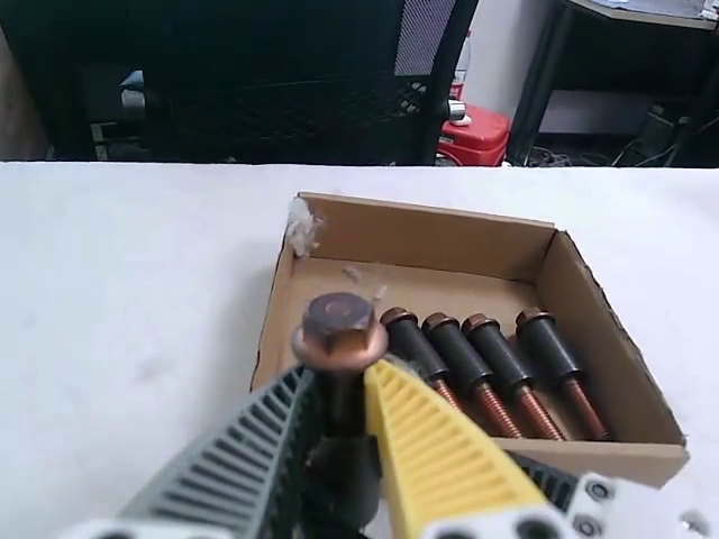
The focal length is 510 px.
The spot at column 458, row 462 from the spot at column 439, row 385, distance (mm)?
144
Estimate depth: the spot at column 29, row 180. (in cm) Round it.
31
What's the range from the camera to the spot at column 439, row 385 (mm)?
232
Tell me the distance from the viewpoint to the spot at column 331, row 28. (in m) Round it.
0.56
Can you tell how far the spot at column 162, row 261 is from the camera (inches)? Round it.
11
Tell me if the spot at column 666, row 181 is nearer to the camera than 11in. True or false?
false
